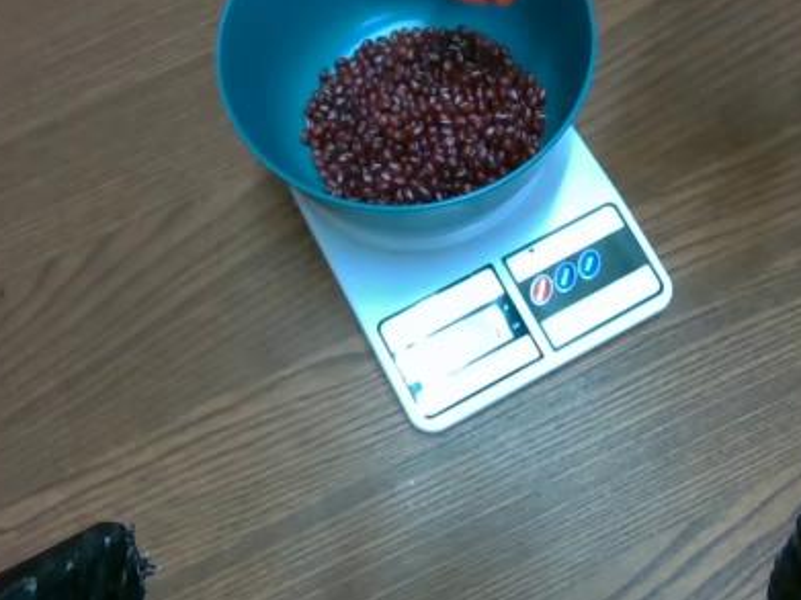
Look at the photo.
Quick one: lateral offset from the jaws to the blue bowl seen at (x=314, y=5)?
(a) 77 mm right
(b) 77 mm left
(b)

Quick one: lateral offset from the jaws to the white scale seen at (x=488, y=295), in millimeters?
12 mm right.

Where is the blue bowl seen at (x=314, y=5) vertically relative to where my hand is pointing, in the wrist camera image?
(a) 71 mm up
(b) 71 mm down
(a)

How much does the wrist need to advance for the fingertips to be even with the white scale seen at (x=488, y=295)?
(a) 383 mm
(b) 245 mm
(c) 598 mm
(d) 157 mm
(b)

